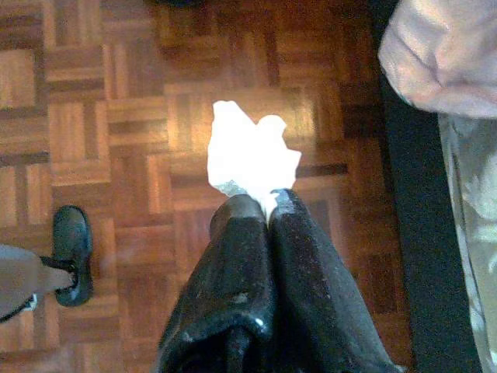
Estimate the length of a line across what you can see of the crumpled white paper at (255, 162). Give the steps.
Physical size ≈ 3.1 cm
Edge pixels: (208, 147), (295, 175)
Apparent size = √((295 − 208)² + (175 − 147)²) = 91 px
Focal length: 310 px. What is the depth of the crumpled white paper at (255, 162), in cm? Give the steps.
Depth = focal length × physical size / apparent size = 310 × 3.1 / 91 = 10.6 cm
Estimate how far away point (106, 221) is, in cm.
67.4
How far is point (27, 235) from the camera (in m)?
0.679
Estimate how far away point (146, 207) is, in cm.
67.2
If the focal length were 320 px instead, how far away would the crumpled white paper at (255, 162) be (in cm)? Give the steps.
Depth = focal length × physical size / apparent size = 320 × 3.1 / 91 = 10.9 cm
